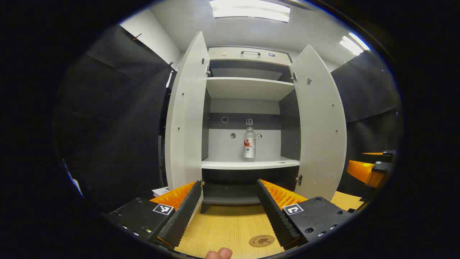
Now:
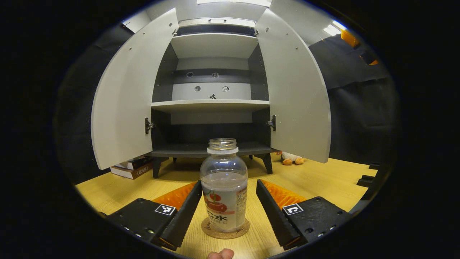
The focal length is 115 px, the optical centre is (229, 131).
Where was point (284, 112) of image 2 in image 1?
[309, 176]
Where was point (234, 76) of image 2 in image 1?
[267, 122]
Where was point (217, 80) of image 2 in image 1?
[251, 126]
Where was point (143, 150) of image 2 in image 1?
[198, 205]
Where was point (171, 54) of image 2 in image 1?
[206, 99]
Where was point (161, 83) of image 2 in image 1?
[202, 136]
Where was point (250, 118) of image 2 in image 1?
hidden
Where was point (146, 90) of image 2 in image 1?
[196, 158]
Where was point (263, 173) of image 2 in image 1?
hidden
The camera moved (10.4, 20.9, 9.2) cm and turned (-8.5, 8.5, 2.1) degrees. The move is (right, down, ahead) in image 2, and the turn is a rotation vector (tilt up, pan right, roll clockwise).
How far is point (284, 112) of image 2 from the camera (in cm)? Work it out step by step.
In image 1: (309, 176)
Lens distortion: too large to triangulate
Depth ~ 33.1 cm
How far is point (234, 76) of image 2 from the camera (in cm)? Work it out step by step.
In image 1: (267, 122)
Lens distortion: too large to triangulate
Depth ~ 65.0 cm
